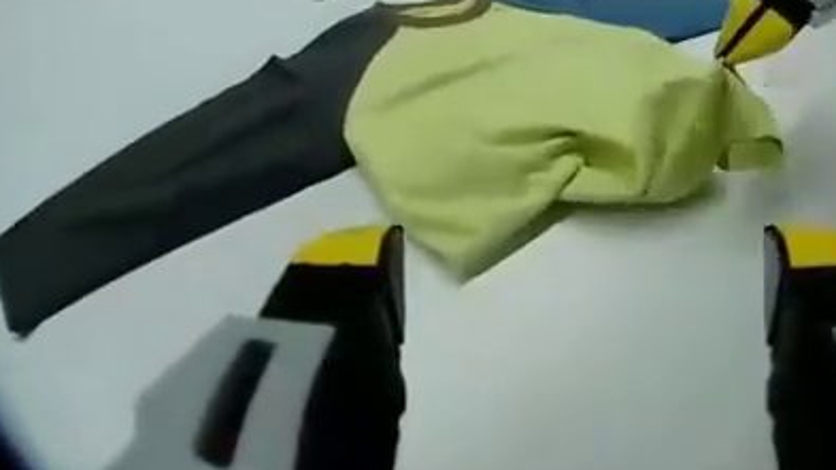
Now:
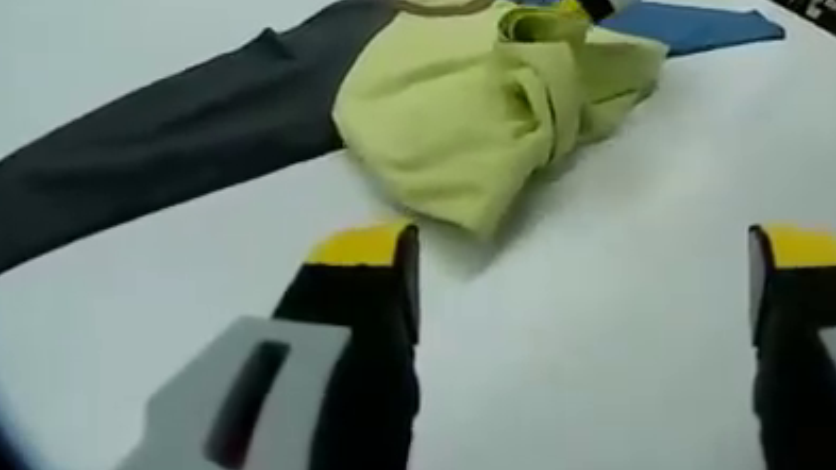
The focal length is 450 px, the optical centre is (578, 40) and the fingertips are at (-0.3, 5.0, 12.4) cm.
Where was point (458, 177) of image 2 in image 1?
[470, 188]
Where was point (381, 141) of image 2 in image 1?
[391, 156]
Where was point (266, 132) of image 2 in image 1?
[282, 158]
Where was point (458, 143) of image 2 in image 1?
[466, 154]
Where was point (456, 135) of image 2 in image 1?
[464, 145]
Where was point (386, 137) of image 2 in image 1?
[395, 151]
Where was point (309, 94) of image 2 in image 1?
[319, 117]
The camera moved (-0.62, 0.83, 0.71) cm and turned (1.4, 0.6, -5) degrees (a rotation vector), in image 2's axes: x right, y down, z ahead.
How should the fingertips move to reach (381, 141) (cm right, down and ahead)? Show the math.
Match in image 1: (391, 156)
Lens distortion: too large to triangulate
Estimated depth ~ 24.2 cm
Right of the camera ~ -11.6 cm
Down from the camera ~ 6.0 cm
From the fingertips = (right, down, depth) - fingertips = (-11.6, 6.0, 24.2) - (-0.3, 5.0, 12.4) = (-11.3, 1.0, 11.8) cm
Between the fingers? no
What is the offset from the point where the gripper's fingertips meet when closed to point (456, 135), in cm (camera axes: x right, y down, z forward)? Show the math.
Match in image 1: (464, 145)
Lens distortion: small
Corrected for the turn = (464, 145) rotated by (-1.4, -0.6, 5) degrees = (449, 146)
Disparity in y = 146 - 135 = 11 px
Pixels from centre = 146 - 40 = 106 px
Depth = (focal length * move down - pixels from centre * move ahead) / disparity = (450 * 0.83 - 106 * 0.71) / 11 = (373.5 - 75.26) / 11 = 298.24 / 11 = 27.1 cm
Right of the camera ~ -7.7 cm
Down from the camera ~ 6.0 cm
From the fingertips = (right, down, depth) - fingertips = (-7.7, 6.0, 27.1) - (-0.3, 5.0, 12.4) = (-7.4, 1.0, 14.7) cm
Between the fingers? no
